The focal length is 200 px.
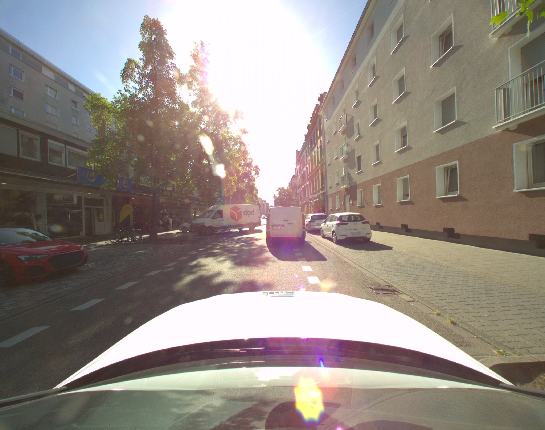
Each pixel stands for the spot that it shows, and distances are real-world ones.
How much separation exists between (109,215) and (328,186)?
2304 cm

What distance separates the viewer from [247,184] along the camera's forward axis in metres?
48.8

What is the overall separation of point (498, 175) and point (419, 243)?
11.1 ft

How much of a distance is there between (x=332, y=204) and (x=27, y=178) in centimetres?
2405

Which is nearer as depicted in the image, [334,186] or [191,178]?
[191,178]

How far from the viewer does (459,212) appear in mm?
7846

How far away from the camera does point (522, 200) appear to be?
19.1ft

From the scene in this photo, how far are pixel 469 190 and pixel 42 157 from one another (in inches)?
866

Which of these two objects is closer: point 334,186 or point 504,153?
point 504,153

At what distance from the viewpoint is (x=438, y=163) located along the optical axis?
876 centimetres

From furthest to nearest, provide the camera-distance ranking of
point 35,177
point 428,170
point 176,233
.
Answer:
1. point 176,233
2. point 35,177
3. point 428,170

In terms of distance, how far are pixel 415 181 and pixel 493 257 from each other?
5.39m

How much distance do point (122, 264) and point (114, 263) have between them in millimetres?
319

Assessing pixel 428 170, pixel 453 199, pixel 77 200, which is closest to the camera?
pixel 453 199

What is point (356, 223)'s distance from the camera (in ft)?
30.7

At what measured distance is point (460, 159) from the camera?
769 centimetres

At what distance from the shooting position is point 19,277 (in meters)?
4.87

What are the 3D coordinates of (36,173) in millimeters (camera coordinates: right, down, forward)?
(-14231, -2369, 12115)

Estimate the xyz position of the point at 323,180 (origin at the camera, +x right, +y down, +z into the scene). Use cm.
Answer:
(672, -470, 2875)

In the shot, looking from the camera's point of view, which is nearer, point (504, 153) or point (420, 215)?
point (504, 153)

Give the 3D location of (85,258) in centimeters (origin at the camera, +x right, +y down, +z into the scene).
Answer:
(-569, 131, 607)

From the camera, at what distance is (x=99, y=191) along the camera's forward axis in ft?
47.1

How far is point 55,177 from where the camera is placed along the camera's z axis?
43.4ft
